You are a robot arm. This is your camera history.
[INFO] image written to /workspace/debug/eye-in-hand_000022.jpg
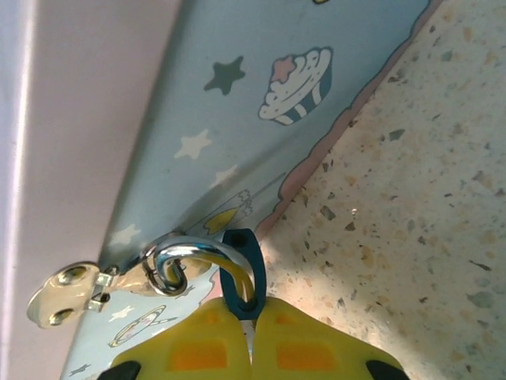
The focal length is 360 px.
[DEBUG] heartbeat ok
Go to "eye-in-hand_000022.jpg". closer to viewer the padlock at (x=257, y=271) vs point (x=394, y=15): Point (x=394, y=15)
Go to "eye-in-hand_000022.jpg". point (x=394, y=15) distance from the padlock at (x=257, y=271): 2.5 inches
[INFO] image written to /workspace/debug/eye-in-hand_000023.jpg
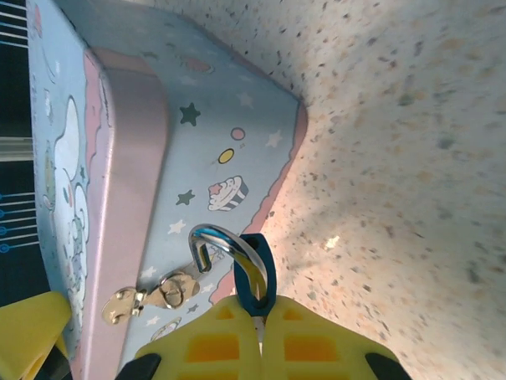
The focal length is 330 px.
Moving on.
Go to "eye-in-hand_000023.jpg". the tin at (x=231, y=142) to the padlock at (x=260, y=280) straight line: 1.8 inches
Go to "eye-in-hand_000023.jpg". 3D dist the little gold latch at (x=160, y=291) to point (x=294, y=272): 2.2 inches
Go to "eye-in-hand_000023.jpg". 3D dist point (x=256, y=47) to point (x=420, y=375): 5.5 inches
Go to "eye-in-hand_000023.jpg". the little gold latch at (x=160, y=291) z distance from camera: 5.2 inches
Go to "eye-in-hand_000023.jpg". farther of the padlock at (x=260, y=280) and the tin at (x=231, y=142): The tin
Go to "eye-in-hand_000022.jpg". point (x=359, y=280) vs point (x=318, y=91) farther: Point (x=359, y=280)
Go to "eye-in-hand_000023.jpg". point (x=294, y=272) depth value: 5.6 inches
